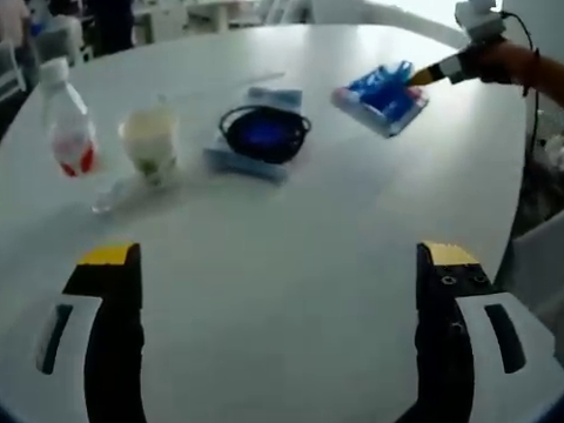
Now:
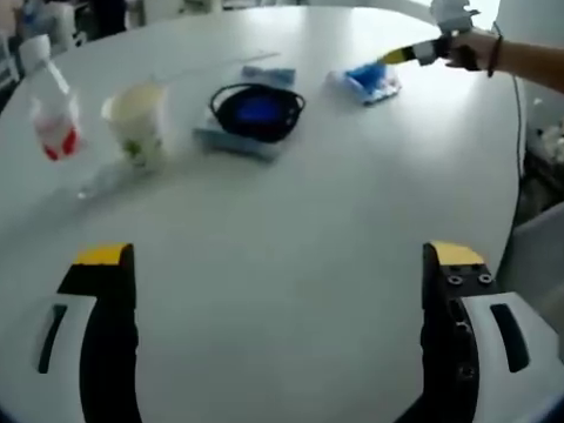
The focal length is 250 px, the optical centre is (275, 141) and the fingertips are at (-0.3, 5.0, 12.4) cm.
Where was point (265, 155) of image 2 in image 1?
[273, 175]
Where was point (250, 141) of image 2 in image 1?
[258, 162]
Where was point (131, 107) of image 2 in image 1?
[147, 130]
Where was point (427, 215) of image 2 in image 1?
[427, 228]
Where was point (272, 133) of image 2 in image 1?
[279, 154]
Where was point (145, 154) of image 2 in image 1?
[159, 173]
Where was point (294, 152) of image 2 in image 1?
[301, 171]
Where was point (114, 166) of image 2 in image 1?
[128, 182]
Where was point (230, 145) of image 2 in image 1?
[240, 165]
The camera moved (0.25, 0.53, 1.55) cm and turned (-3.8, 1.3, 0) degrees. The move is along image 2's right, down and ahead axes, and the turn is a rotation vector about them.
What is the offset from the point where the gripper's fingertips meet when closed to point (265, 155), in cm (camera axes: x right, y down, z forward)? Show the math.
Same point in image 1: (273, 175)
Lens distortion: small
Without the rotation = (273, 175) rotated by (3.8, -1.3, 0) degrees = (267, 158)
Parallax in y = 158 - 155 = 3 px, too small to triangulate
Depth ≈ 28.1 cm
Right of the camera = (x - centre x) · depth / focal length = (265 - 275) · 28.1 / 250 = -1.1 cm
Down from the camera = (y - centre y) · depth / focal length = (155 - 141) · 28.1 / 250 = 1.6 cm
Offset = (right, down, depth) - fingertips = (-1.1, 1.6, 28.1) - (-0.3, 5.0, 12.4) = (-0.8, -3.4, 15.7) cm
Is that point where the fingertips would close? no
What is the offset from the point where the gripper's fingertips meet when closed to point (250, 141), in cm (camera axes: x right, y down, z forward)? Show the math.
Same point in image 1: (258, 162)
Lens distortion: small
Without the rotation = (258, 162) rotated by (3.8, -1.3, 0) degrees = (252, 145)
Parallax in y = 145 - 141 = 4 px, too small to triangulate
Depth ≈ 27.8 cm
Right of the camera = (x - centre x) · depth / focal length = (250 - 275) · 27.8 / 250 = -2.8 cm
Down from the camera = (y - centre y) · depth / focal length = (141 - 141) · 27.8 / 250 = 0.0 cm
Offset = (right, down, depth) - fingertips = (-2.8, 0.0, 27.8) - (-0.3, 5.0, 12.4) = (-2.5, -5.0, 15.4) cm
Is that point where the fingertips would close? no
